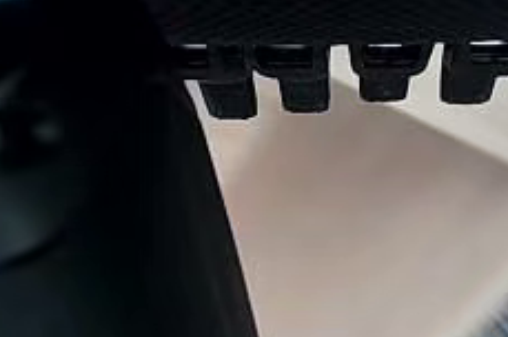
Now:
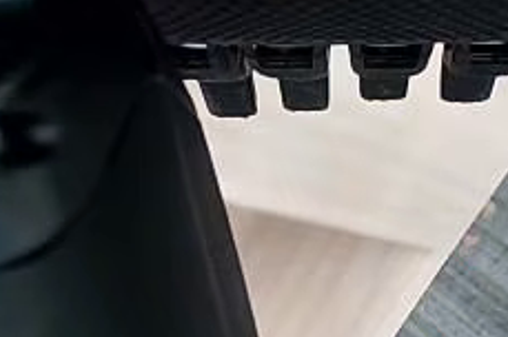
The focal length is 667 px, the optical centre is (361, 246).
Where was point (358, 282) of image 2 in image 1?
[494, 218]
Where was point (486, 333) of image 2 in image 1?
out of view
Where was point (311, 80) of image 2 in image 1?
on the gripper
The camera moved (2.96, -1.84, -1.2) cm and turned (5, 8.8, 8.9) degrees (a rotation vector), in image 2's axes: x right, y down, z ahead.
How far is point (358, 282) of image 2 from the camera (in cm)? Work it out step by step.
Match in image 1: (494, 218)
Lens distortion: small
Without the rotation = (494, 218) rotated by (-5, -8.8, -8.9) degrees = (389, 264)
Parallax in x = 389 − 358 = 31 px
Pixels from centre = 389 − 361 = 28 px
Depth = (focal length × move right − pixels from centre × move ahead) / parallax = (667 × 2.96 − 28 × (-1.2)) / 31 = (1974.32 − (-33.6)) / 31 = 2007.92 / 31 = 64.8 cm
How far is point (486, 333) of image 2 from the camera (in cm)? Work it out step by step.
Match in image 1: out of view, so can't triangulate
Depth ≈ 63.9 cm
